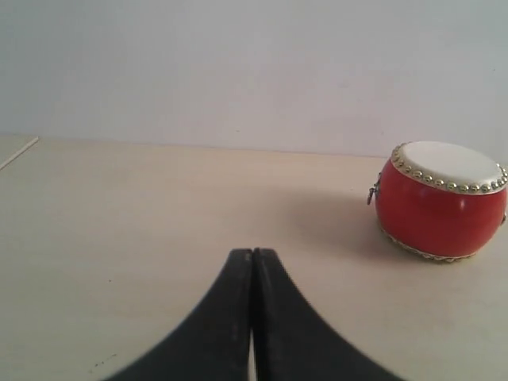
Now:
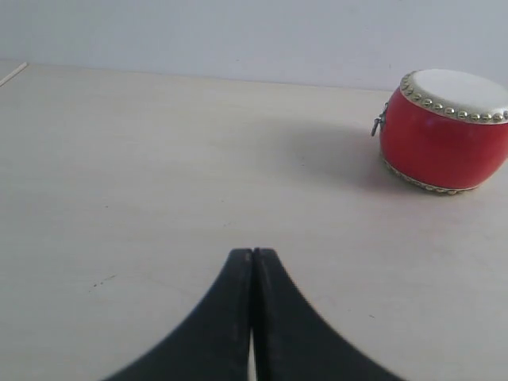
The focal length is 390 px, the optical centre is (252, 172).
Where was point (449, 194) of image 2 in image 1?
[447, 262]
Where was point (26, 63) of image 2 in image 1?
[37, 138]
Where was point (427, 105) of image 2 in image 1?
[417, 176]
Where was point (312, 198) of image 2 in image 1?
[312, 268]
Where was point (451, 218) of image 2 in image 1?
[450, 287]
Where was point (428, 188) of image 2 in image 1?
[425, 256]
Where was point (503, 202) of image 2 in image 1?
[501, 269]
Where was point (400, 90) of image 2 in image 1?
[391, 161]
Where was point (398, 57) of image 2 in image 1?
[389, 128]
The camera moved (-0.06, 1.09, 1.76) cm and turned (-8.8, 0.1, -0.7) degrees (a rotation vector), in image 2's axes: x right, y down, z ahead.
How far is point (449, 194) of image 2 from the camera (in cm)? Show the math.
Match in image 1: (447, 262)
Lens distortion: small
Without the rotation = (447, 262) rotated by (8.8, -0.1, 0.7) degrees = (441, 203)
Disparity in y = 203 − 194 = 9 px, too small to triangulate
Estimated depth ≈ 44.8 cm
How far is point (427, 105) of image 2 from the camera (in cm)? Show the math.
Match in image 1: (417, 176)
Lens distortion: small
Without the rotation = (417, 176) rotated by (8.8, -0.1, 0.7) degrees = (418, 118)
Disparity in y = 118 − 105 = 13 px
Pixels from centre = 118 − 172 = -54 px
Depth = (focal length × move down − pixels from centre × move ahead) ÷ disparity = (390 × 1.09 − (-54) × 1.76) ÷ 13 = (425.1 − (-95.04)) ÷ 13 = 520.14 ÷ 13 = 40.0 cm
